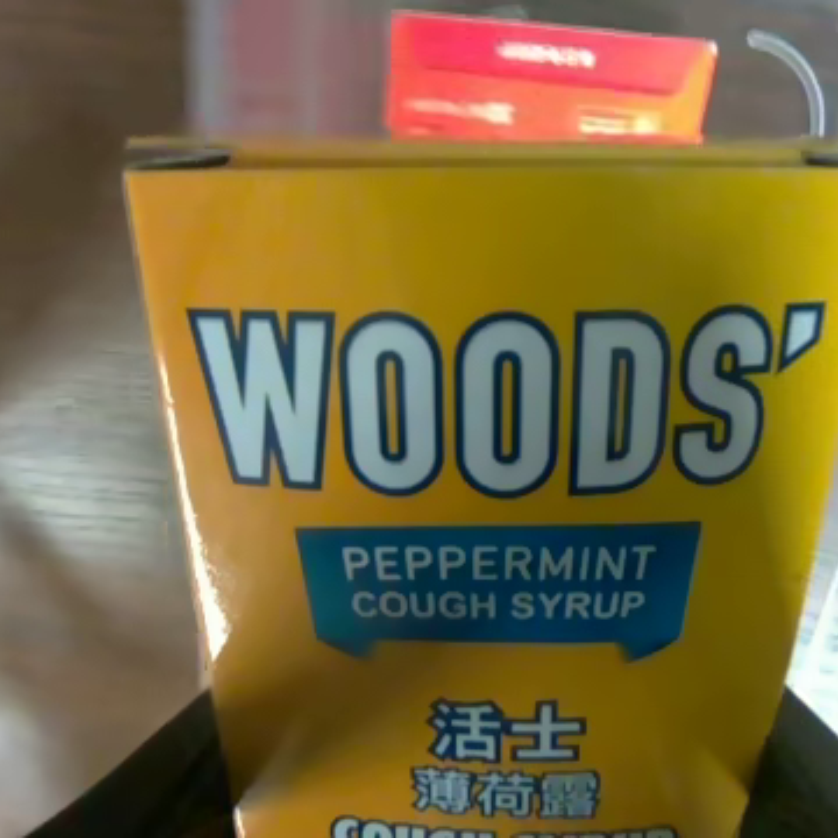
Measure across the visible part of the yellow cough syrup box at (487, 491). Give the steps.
True size: about 5.5 cm
Edges: (178, 491), (825, 491)
Apparent size = 825 - 178 = 647 px
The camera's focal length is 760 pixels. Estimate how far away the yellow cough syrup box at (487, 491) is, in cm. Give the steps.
Depth = focal length * true size / apparent size = 760 * 5.5 / 647 = 6.5 cm
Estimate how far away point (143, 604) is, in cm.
28.3
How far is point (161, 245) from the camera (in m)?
0.057
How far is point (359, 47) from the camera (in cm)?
20.3
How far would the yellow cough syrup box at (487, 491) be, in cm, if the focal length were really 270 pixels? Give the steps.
Depth = focal length * true size / apparent size = 270 * 5.5 / 647 = 2.3 cm
